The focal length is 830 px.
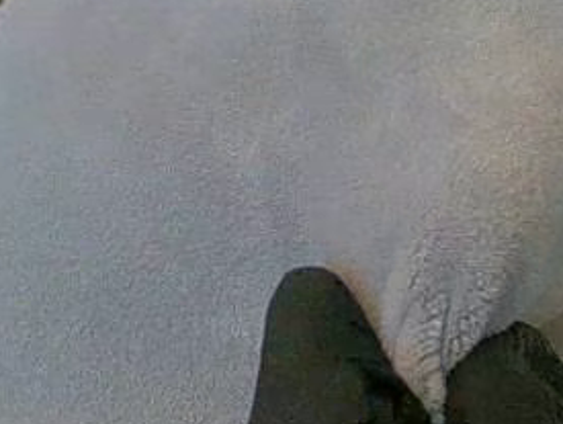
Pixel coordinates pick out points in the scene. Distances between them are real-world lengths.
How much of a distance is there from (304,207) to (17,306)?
0.05 m

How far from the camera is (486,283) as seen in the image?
8.3cm

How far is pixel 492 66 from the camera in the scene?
0.376ft

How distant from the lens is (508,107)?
107 mm

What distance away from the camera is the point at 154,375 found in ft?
0.37

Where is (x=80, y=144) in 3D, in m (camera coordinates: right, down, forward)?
(-0.033, -0.011, 0.144)

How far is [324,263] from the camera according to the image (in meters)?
0.10

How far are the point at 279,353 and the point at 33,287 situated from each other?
0.07 metres

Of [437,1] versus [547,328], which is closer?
[547,328]

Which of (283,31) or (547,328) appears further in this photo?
(283,31)

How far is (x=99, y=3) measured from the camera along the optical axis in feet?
0.55

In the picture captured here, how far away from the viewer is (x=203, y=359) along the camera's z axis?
110 millimetres

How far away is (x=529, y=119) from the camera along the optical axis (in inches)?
4.12

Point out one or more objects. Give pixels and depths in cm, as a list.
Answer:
- fabric (445, 293): 8.3 cm

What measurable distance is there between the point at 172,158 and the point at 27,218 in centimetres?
2.8

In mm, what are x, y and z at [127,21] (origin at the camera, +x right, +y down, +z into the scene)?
(-28, -35, 159)

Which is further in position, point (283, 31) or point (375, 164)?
point (283, 31)

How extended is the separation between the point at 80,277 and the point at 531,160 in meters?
0.07
